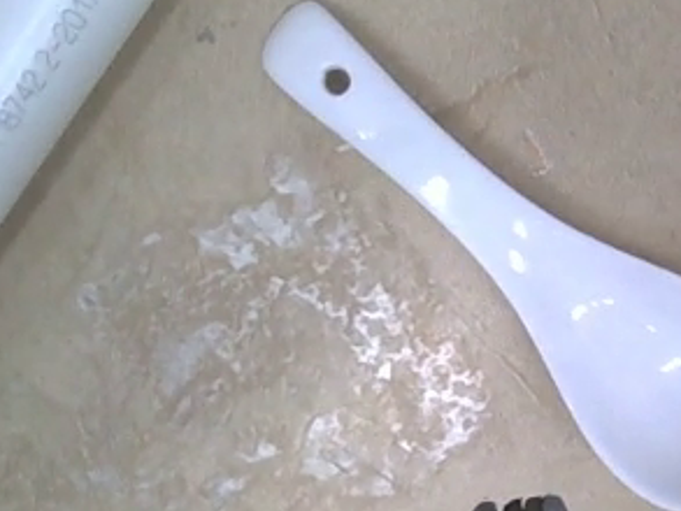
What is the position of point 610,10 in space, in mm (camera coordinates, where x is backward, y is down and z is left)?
(-202, -50, -55)

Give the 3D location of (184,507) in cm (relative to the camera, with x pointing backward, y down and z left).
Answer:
(-24.8, 6.0, 3.6)

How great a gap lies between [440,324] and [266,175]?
0.049 m

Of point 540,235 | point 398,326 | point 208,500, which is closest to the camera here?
point 540,235

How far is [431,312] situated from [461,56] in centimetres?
5.5

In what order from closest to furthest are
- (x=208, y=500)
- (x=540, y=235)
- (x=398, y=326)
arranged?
(x=540, y=235), (x=398, y=326), (x=208, y=500)

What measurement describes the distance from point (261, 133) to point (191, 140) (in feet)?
0.050

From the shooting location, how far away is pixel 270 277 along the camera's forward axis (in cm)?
23.2

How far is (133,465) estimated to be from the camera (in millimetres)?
249

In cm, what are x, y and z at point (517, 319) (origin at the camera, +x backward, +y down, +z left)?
(-21.8, 1.4, -3.9)

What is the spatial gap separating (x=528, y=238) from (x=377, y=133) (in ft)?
0.121

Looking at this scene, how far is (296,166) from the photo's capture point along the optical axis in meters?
0.225

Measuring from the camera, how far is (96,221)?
24.0 centimetres

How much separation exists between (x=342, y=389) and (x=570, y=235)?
65 millimetres

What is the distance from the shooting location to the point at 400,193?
221 millimetres

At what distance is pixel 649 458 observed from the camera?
19.8 cm

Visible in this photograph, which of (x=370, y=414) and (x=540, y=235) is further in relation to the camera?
(x=370, y=414)

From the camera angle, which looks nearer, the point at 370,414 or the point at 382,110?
the point at 382,110

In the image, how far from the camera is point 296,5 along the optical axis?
215 mm

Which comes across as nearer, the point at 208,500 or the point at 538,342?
the point at 538,342

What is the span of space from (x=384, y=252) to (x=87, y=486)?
9.4 centimetres

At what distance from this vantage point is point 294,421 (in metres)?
0.237

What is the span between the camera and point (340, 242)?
0.226 meters
